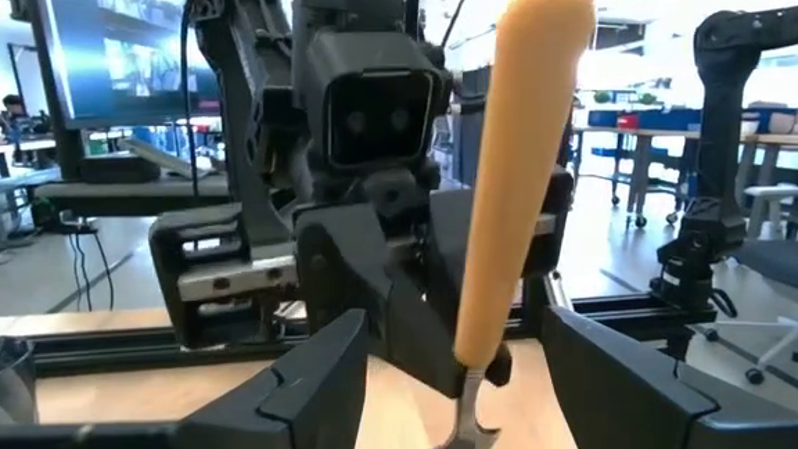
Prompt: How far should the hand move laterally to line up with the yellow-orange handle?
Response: 0.4 in to the right to line up with the yellow-orange handle.

